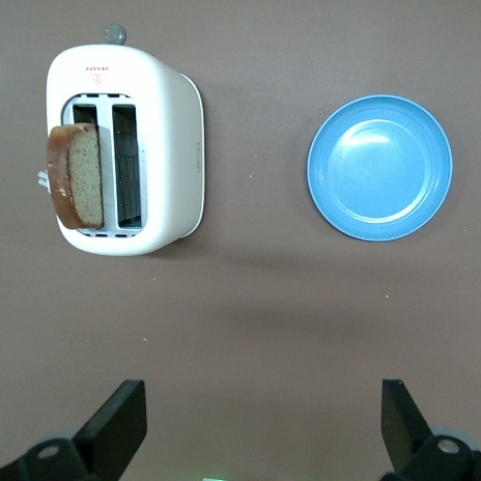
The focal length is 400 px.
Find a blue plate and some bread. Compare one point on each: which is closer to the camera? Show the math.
Blue plate: at (380, 160), depth: about 56.0 cm
Bread: at (74, 149), depth: about 37.5 cm
Depths: 37.5 < 56.0
Answer: bread
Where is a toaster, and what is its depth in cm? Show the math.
Location: (143, 105)
Edges: (123, 45), (128, 255)
Apparent span = sqrt((128 - 123)^2 + (255 - 45)^2) = 210 px
Physical span: about 21.6 cm
Depth = focal length * physical span / apparent span = 400 * 21.6 / 210 = 41.1 cm
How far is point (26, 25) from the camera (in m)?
0.548
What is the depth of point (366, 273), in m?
0.597
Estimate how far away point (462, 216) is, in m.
0.579
